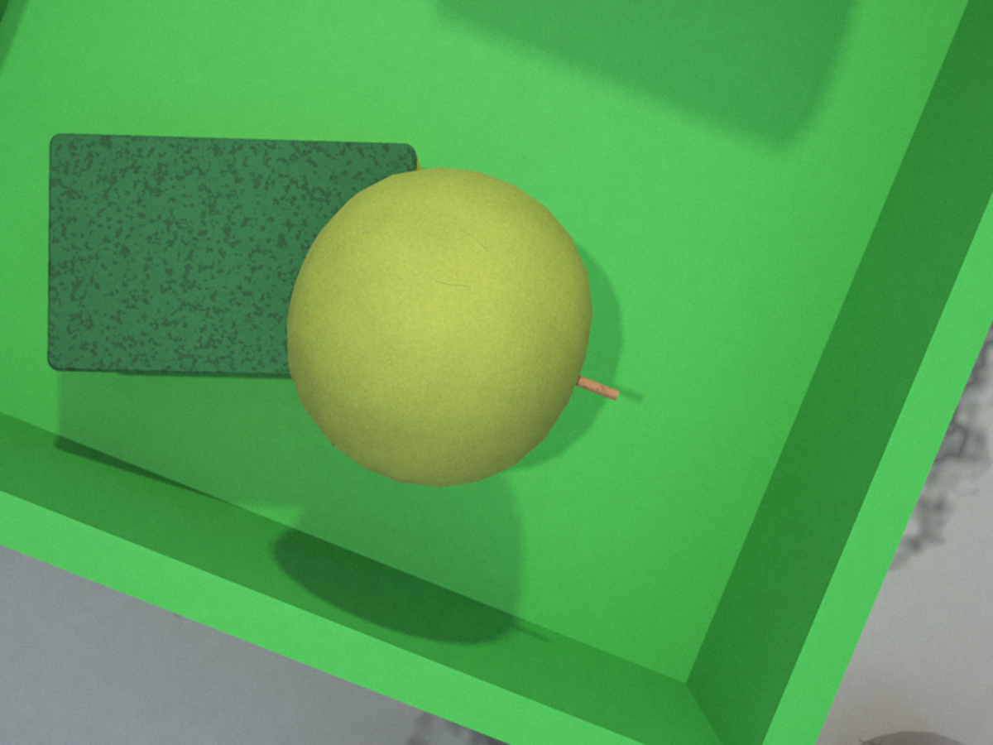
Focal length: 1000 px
So how far away from us is the spot at x=776, y=210 in this picture? A rough figure will do. 32 cm
camera to the sponge located at x=189, y=246 distance pls
A rough figure will do. 27 cm
From where this photo was taken, how far away is the spot at x=731, y=468? A rough figure will do. 32 cm
